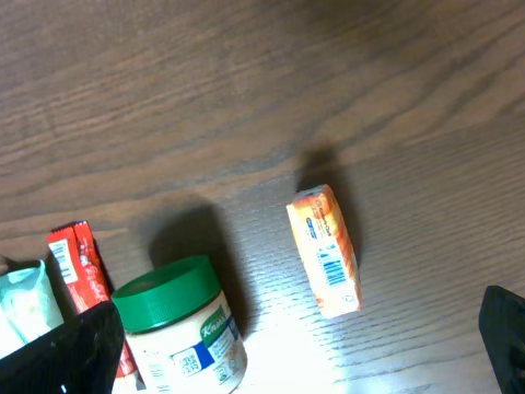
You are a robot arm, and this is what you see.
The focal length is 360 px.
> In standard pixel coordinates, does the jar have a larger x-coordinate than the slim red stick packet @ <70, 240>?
yes
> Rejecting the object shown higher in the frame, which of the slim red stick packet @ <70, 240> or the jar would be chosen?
the jar
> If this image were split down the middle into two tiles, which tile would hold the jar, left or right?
left
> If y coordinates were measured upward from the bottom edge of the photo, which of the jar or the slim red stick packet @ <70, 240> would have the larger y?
the slim red stick packet
